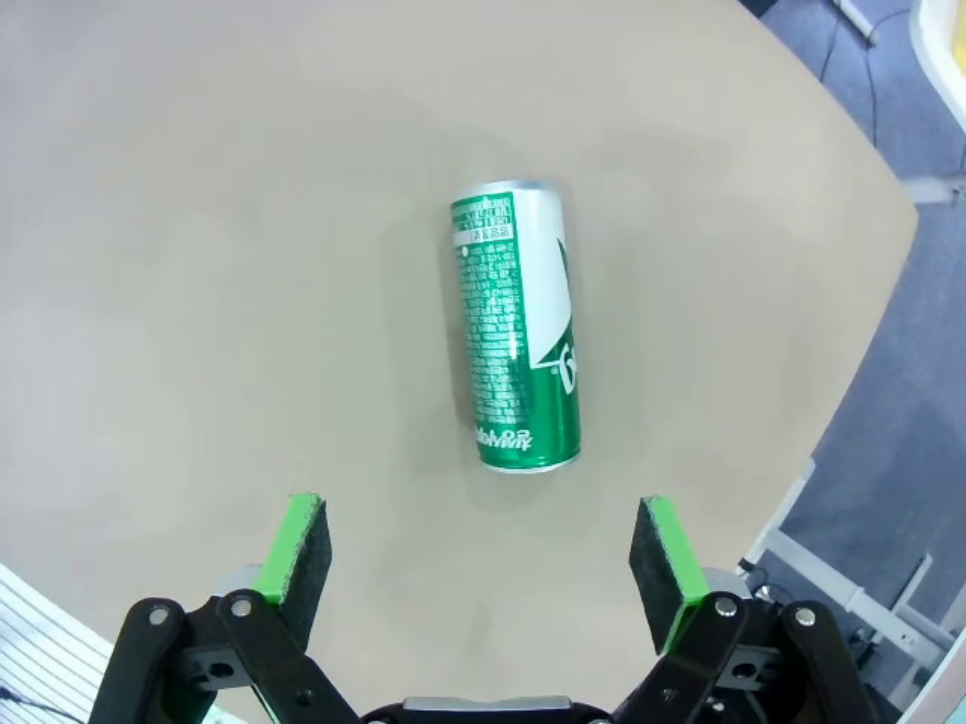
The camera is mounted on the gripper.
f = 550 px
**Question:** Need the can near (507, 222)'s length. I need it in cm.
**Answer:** Approximately 13 cm

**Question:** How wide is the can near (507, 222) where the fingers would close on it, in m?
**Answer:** Approximately 0.05 m

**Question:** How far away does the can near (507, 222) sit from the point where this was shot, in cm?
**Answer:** Approximately 23 cm

